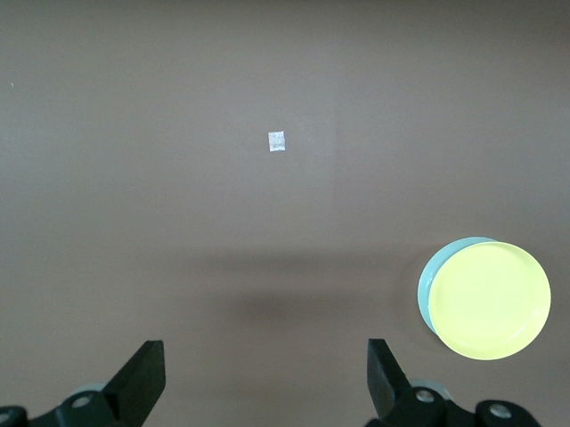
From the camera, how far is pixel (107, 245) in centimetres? about 56.0 cm
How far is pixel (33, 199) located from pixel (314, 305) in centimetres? about 48.9 cm
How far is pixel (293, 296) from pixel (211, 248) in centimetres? about 15.3 cm
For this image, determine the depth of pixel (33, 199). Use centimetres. about 55.6 cm
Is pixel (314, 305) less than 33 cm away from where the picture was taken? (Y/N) N
